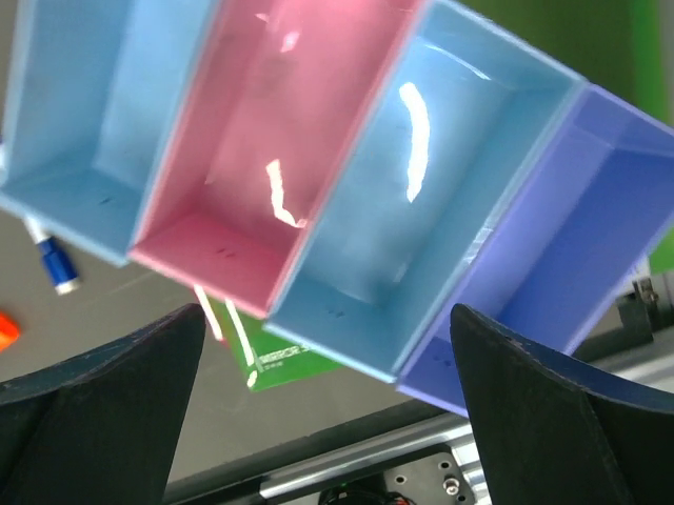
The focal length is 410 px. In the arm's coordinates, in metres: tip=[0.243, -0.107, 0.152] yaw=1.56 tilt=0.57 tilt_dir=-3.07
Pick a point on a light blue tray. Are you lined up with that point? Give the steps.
Light blue tray: pixel (474, 102)
Where the gripper would land: (339, 229)
Error right in the picture: about 0.078 m
Error up in the picture: about 0.079 m
Picture right, in the arm's axes = (cos(yaw), sin(yaw)) = (cos(1.56), sin(1.56)) = (0.011, 1.000)
Picture up, in the arm's axes = (-sin(yaw), cos(yaw)) = (-1.000, 0.011)
Move = error right * picture right + error up * picture up = 0.078 * (0.011, 1.000) + 0.079 * (-1.000, 0.011) = (-0.078, 0.079) m
Target = tip + move = (0.243, -0.107) + (-0.078, 0.079) = (0.165, -0.028) m
Length of the move = sqrt((-0.078)^2 + 0.079^2) = 0.111 m
Lined up (within 0.02 m)? 0.111 >= 0.02, so no
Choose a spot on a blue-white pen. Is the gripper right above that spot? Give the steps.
Blue-white pen: pixel (57, 263)
Where the gripper would land: (339, 229)
Error right in the picture: about -0.202 m
Error up in the picture: about -0.030 m
Picture right, in the arm's axes = (cos(yaw), sin(yaw)) = (cos(1.56), sin(1.56)) = (0.011, 1.000)
Picture up, in the arm's axes = (-sin(yaw), cos(yaw)) = (-1.000, 0.011)
Move = error right * picture right + error up * picture up = -0.202 * (0.011, 1.000) + (-0.030) * (-1.000, 0.011) = (0.028, -0.202) m
Target = tip + move = (0.243, -0.107) + (0.028, -0.202) = (0.271, -0.309) m
Length of the move = sqrt(0.028^2 + (-0.202)^2) = 0.204 m
Lined up (within 0.02 m)? 0.204 >= 0.02, so no
